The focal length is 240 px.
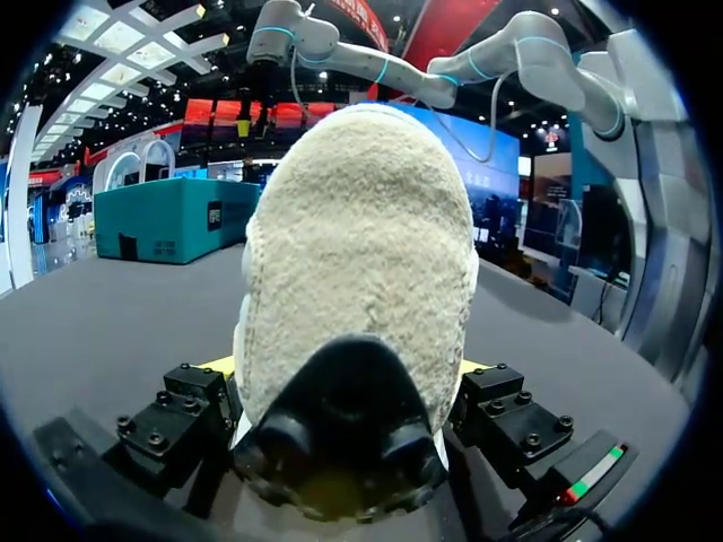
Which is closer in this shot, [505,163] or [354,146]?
[354,146]

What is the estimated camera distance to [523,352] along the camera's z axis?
0.515ft

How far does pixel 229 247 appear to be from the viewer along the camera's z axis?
1.483 feet

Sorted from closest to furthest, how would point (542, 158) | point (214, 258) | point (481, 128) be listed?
point (214, 258) → point (481, 128) → point (542, 158)

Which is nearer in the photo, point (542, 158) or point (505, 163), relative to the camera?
point (505, 163)

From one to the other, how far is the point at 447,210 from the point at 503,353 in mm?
162

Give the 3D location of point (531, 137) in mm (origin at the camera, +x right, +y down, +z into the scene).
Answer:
(3436, -2528, 3091)

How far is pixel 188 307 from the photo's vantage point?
19.5 cm

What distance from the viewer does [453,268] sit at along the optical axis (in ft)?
0.201

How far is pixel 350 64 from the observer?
1.504 feet

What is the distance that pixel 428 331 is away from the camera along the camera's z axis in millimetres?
58

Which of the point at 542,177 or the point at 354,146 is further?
the point at 542,177

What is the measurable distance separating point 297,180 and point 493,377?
92 millimetres

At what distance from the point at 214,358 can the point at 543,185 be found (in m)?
5.141

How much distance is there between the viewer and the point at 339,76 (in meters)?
4.109

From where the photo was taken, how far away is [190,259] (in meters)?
0.330

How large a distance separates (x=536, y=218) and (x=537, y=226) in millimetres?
165

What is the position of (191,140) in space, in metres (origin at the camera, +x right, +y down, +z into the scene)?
(-3.852, -3.067, 4.139)

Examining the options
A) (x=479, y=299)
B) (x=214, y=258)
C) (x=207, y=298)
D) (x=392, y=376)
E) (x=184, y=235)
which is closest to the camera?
(x=392, y=376)

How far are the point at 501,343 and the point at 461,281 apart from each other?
0.163 metres

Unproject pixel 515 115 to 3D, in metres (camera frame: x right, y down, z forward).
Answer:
(3.144, -2.952, 3.079)

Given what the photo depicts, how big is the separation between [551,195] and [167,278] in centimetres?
504.2

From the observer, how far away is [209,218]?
38.0 centimetres
